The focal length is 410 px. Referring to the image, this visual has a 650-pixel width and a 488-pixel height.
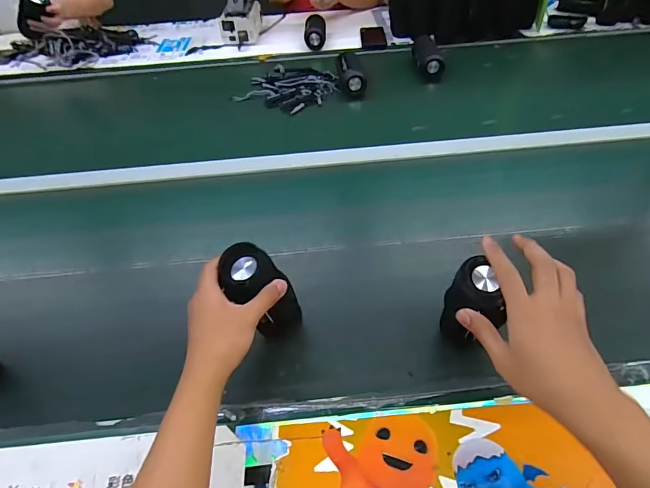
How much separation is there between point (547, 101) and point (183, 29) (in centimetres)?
124.8

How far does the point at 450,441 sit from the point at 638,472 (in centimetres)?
19.5

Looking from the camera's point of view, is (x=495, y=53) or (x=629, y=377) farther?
(x=495, y=53)

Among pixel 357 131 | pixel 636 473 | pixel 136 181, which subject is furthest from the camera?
pixel 357 131

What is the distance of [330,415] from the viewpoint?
0.502 metres

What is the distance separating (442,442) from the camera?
0.467 m

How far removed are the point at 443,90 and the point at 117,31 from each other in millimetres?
1166

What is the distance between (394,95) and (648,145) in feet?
1.995

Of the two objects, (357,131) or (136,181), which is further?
(357,131)

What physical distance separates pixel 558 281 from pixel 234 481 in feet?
1.346

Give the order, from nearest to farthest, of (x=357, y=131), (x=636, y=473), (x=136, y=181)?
(x=636, y=473)
(x=136, y=181)
(x=357, y=131)

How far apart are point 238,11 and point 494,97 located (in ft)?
2.710

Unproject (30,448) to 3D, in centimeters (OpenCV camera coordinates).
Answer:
(-35.1, 24.4, 50.0)

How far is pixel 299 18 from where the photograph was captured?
1413 mm

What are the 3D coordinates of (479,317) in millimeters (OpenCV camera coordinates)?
(166, 78, 426)

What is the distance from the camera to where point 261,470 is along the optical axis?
46.6cm

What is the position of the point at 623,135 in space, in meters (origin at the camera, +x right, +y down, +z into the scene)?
(0.694, -0.251, 0.913)

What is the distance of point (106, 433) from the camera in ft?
1.679

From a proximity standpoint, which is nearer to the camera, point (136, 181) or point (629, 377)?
point (629, 377)

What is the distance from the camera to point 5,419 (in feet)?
1.940

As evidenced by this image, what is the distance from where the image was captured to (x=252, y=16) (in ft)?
4.282

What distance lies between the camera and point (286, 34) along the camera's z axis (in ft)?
4.402

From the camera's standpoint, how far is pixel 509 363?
0.383 metres
